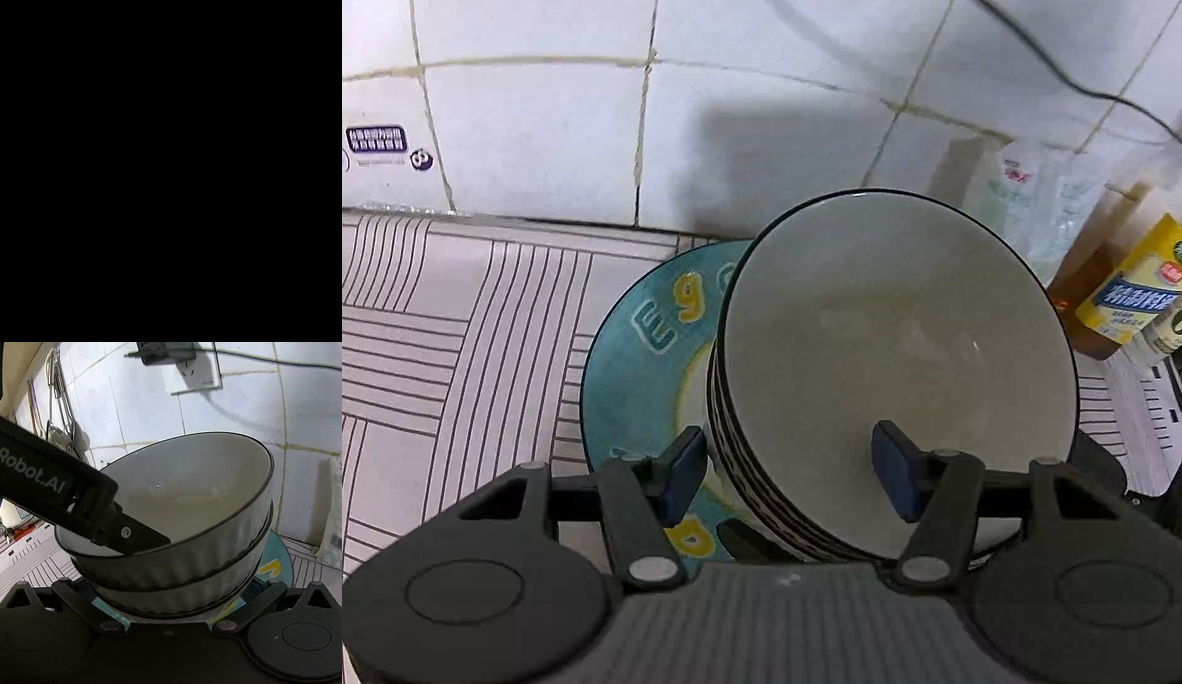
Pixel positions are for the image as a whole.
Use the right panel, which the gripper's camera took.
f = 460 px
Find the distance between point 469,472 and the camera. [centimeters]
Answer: 20.3 cm
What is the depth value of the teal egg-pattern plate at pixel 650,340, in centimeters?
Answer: 22.9 cm
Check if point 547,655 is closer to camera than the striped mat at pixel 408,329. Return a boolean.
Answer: true
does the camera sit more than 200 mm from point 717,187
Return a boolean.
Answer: true
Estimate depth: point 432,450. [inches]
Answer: 7.9 in
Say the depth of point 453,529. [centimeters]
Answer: 6.4 cm
